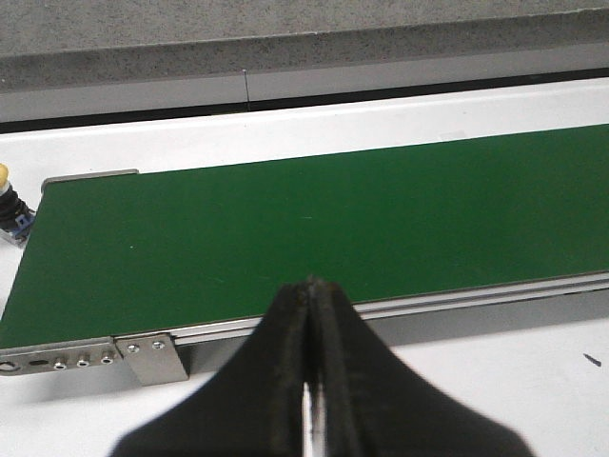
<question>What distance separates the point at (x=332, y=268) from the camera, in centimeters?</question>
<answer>Roughly 32.4cm.</answer>
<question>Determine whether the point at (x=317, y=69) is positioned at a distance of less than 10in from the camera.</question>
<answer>no</answer>
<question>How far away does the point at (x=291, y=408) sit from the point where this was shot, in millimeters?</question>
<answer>It's roughly 70mm from the lens.</answer>
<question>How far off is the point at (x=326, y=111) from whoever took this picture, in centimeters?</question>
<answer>Somewhere near 55.7cm.</answer>
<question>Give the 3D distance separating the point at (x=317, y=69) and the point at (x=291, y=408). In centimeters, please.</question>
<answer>50.0cm</answer>
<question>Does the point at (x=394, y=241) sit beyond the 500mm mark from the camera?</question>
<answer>no</answer>
